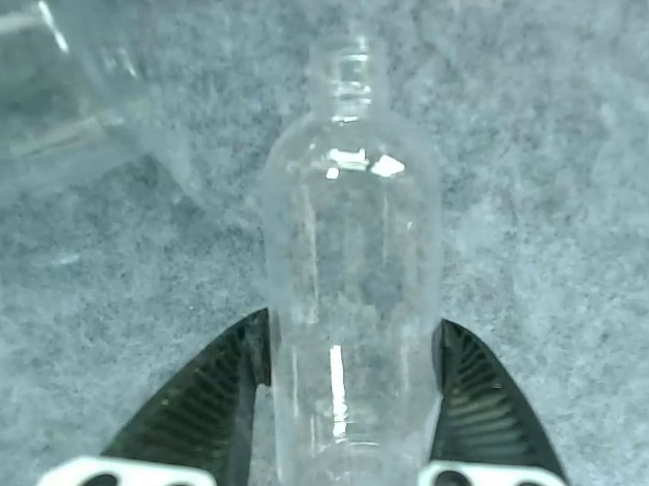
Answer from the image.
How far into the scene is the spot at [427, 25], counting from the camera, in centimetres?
Depth: 12.1 centimetres.

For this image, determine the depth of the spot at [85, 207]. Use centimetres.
12.8 centimetres, roughly.

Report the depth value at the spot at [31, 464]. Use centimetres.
The depth is 14.1 centimetres.

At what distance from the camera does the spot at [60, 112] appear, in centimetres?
The depth is 12.3 centimetres.

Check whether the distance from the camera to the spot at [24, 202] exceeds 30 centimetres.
No

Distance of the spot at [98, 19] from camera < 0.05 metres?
No

